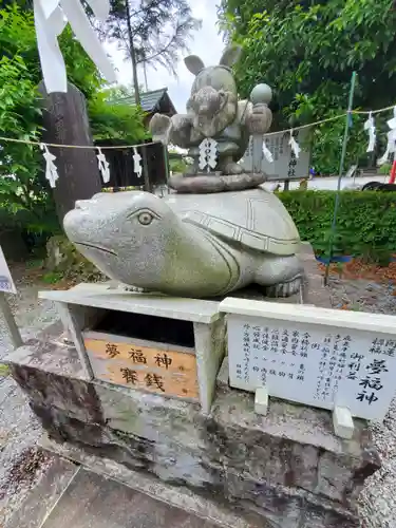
Q: Has the wooden offering box at pixel (146, 339) got more than 60 centimeters of space between it and the camera? Reply YES or NO.
A: YES.
Q: What's the distance to the wooden plank at pixel (137, 303) from the camera position (centimeters)? Leave out the unit.
A: 96.7
Q: distance from camera to the stone turtle statue at pixel (189, 242) (centimeters)? Leave out the unit.
A: 99.1
Q: Straight-line distance, the wooden offering box at pixel (146, 339) to the stone turtle statue at pixel (189, 242) (centimeters)? Leave out the unit.
A: 39.4
